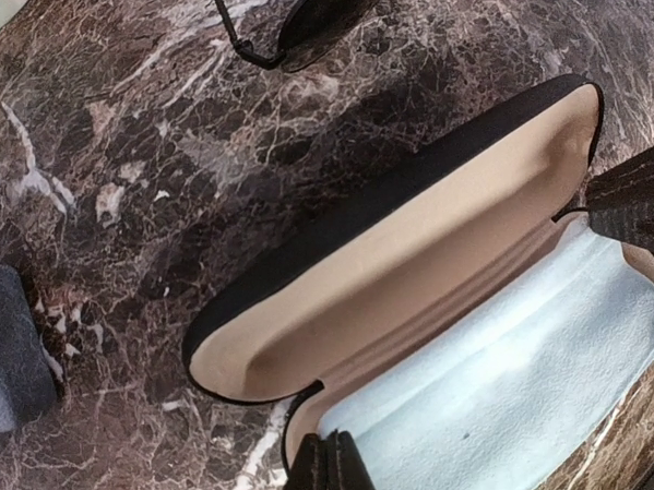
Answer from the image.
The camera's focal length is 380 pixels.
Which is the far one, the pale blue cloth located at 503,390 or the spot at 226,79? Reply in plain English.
Depth comparison of the pale blue cloth located at 503,390 and the spot at 226,79: the farther is the spot at 226,79.
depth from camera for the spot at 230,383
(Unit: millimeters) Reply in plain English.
Along the camera's viewing axis, the spot at 230,383 is 104 mm out.
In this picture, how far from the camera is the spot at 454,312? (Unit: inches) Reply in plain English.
The spot at 454,312 is at a depth of 4.6 in.
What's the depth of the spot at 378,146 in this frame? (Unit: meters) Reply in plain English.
The estimated depth of the spot at 378,146 from the camera is 0.134 m.
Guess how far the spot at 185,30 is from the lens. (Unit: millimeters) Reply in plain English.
From the viewpoint of this photo, the spot at 185,30 is 126 mm away.
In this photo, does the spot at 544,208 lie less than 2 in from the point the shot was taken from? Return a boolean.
False
